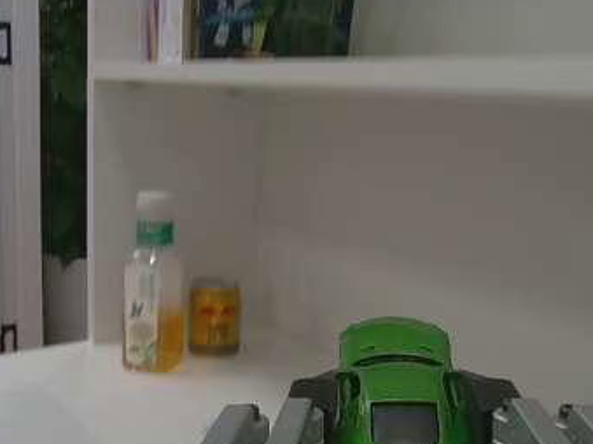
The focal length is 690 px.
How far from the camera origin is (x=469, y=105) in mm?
680

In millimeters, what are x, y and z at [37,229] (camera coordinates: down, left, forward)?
(26, 792, 2198)

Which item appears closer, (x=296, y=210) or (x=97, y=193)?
(x=97, y=193)

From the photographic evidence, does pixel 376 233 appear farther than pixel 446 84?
Yes

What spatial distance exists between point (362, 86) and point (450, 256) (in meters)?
0.313

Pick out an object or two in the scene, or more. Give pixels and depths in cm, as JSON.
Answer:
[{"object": "green toy car", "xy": [399, 387], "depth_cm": 18.9}]

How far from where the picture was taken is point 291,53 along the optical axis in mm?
705

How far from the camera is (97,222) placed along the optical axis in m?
0.855

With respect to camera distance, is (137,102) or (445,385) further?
(137,102)

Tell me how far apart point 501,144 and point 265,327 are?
0.466 m

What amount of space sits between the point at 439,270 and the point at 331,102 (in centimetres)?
25.9

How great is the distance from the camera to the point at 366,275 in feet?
2.693

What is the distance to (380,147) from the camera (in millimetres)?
789

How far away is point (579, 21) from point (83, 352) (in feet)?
2.187

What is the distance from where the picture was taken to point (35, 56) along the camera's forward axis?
6.964ft

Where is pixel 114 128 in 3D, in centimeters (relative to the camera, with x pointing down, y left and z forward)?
(-11.3, 21.7, 85.5)

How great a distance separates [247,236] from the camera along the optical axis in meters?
0.994

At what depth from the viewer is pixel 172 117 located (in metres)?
0.896
